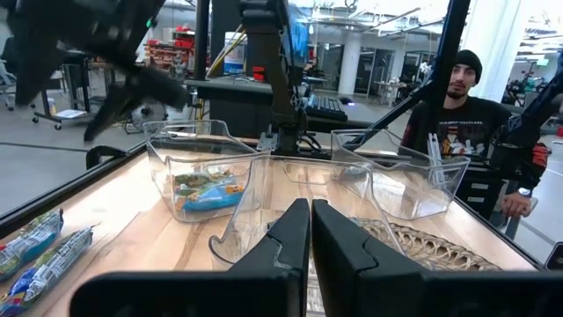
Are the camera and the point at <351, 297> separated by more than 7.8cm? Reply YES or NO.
NO
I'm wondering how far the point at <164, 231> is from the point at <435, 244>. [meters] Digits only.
0.431
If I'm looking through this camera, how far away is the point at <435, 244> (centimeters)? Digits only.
46.7
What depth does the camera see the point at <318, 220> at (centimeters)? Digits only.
8.8
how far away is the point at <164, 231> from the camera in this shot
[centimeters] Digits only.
42.2
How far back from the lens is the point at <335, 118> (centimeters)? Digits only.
96.5
